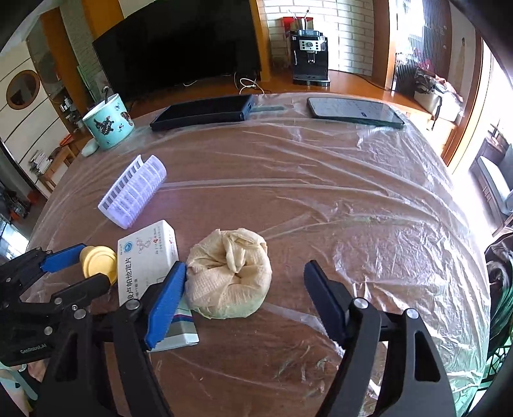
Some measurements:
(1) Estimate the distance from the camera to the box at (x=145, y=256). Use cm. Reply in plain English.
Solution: Looking through the camera, the box at (x=145, y=256) is about 12.9 centimeters away.
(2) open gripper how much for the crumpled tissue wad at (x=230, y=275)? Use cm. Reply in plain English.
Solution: To grasp the crumpled tissue wad at (x=230, y=275), the gripper must open about 4.9 centimeters.
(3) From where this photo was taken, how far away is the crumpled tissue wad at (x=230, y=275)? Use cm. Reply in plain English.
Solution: Relative to the camera, the crumpled tissue wad at (x=230, y=275) sits at a depth of 10.4 centimeters.
